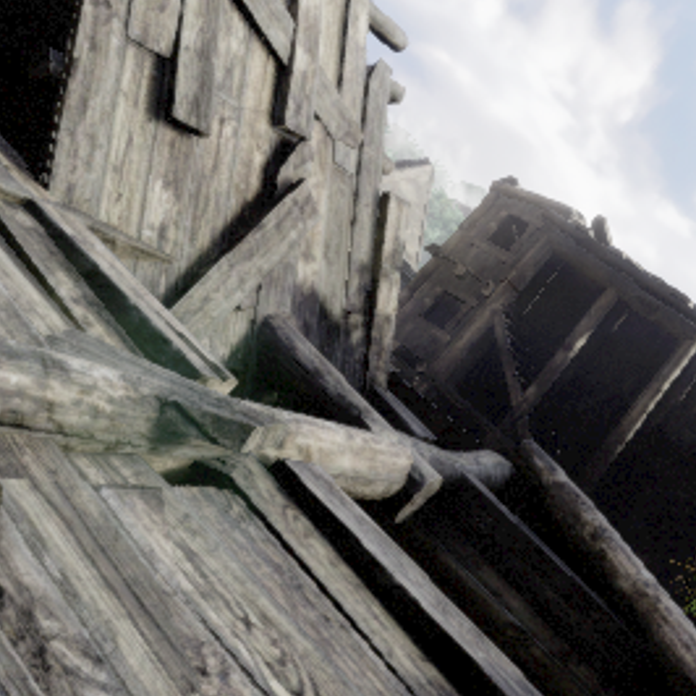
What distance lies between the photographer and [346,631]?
9.64 feet

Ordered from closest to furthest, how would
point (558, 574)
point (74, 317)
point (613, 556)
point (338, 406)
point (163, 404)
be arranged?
point (163, 404)
point (74, 317)
point (338, 406)
point (558, 574)
point (613, 556)

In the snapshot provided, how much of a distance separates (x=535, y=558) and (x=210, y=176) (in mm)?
4050

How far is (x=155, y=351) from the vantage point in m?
3.96

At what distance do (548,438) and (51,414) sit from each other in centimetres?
2203

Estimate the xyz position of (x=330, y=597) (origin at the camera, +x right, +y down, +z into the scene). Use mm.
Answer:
(-62, 867, 3045)

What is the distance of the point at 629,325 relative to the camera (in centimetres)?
2352

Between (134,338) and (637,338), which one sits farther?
(637,338)

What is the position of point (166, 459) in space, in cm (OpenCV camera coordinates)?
(-68, 40, 314)

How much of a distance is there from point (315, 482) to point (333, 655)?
1.05 m

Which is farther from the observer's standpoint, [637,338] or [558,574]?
[637,338]

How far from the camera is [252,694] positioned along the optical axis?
2136mm

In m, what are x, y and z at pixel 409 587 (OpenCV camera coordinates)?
(0.24, 0.93, 3.42)

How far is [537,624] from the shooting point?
6.98 metres

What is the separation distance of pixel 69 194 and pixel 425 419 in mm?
6016

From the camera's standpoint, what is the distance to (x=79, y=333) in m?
3.66

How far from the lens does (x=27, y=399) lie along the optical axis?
2375 millimetres

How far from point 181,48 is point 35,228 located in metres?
2.03

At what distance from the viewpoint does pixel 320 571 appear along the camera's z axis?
314cm

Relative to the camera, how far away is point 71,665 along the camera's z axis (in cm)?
175

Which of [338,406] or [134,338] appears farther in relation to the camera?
[338,406]

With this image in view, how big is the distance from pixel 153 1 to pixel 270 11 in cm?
126

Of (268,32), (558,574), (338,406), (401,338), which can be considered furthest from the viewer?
(401,338)
